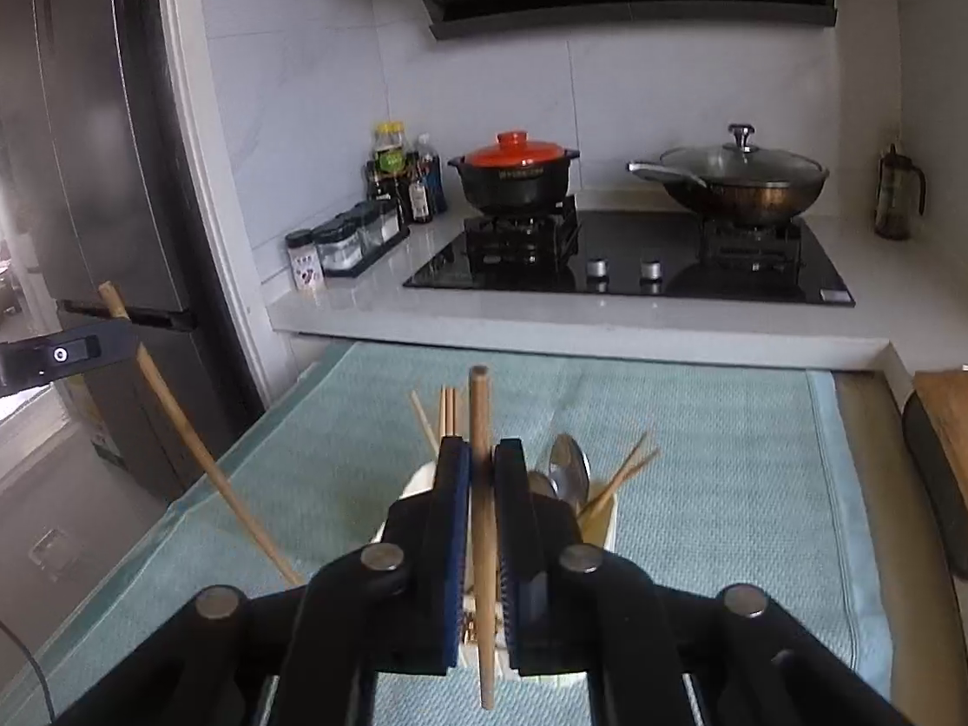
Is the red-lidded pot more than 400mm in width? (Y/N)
N
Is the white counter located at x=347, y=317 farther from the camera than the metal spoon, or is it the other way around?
the white counter
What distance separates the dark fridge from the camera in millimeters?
909mm
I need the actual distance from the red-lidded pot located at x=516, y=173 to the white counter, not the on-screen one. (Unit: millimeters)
389mm
